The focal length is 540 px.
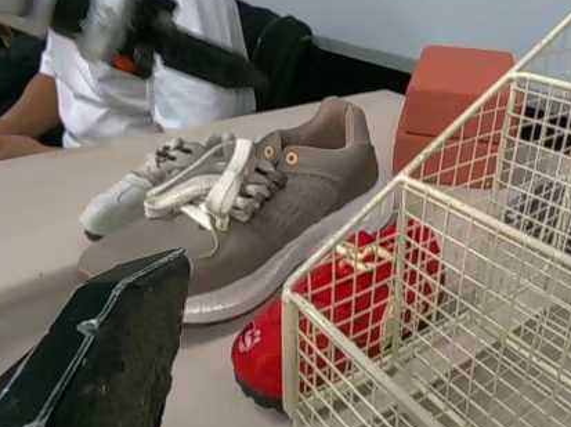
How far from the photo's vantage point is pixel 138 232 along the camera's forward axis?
0.374 meters

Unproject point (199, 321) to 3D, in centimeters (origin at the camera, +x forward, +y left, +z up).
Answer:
(35.4, 5.4, -6.9)

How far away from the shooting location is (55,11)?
32.7cm

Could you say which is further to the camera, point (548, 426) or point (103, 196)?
point (103, 196)

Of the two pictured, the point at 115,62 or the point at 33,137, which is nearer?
the point at 115,62

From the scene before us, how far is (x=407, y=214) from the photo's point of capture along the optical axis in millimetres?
238

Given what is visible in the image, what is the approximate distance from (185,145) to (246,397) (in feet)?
0.758

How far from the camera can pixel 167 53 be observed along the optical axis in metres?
0.353

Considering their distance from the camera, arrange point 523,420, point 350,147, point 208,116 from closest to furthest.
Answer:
point 523,420
point 350,147
point 208,116

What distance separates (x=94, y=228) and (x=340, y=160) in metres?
0.204

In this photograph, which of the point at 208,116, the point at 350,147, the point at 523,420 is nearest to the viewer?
the point at 523,420

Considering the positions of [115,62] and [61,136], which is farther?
[61,136]

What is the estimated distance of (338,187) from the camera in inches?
15.84

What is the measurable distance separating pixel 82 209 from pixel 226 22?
43.1cm

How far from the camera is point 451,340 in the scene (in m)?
0.322

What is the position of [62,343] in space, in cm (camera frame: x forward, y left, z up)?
(6.8, 2.7, -1.6)

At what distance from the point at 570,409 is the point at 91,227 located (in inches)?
14.37

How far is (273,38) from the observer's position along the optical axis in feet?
3.276

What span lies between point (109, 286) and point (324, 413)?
22.3 centimetres

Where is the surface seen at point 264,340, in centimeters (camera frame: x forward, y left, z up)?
(29.0, 1.1, -6.7)

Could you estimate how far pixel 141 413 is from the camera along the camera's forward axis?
0.081 meters

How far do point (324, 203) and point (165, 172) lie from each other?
0.467ft

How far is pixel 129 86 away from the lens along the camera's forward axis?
0.887m
